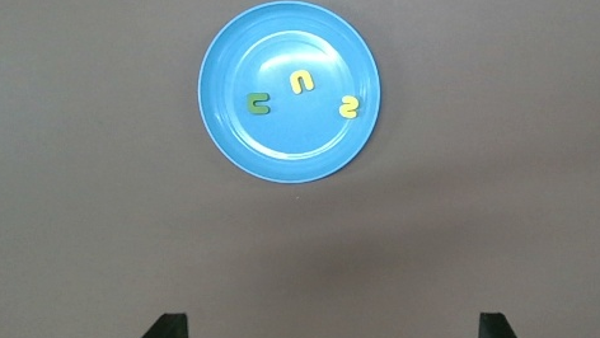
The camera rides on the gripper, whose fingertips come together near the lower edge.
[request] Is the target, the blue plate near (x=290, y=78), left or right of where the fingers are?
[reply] left
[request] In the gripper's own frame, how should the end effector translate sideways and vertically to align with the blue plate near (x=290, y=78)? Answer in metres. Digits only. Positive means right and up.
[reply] [-0.075, 0.094]
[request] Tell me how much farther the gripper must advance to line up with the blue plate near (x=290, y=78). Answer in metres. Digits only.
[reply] 0.394
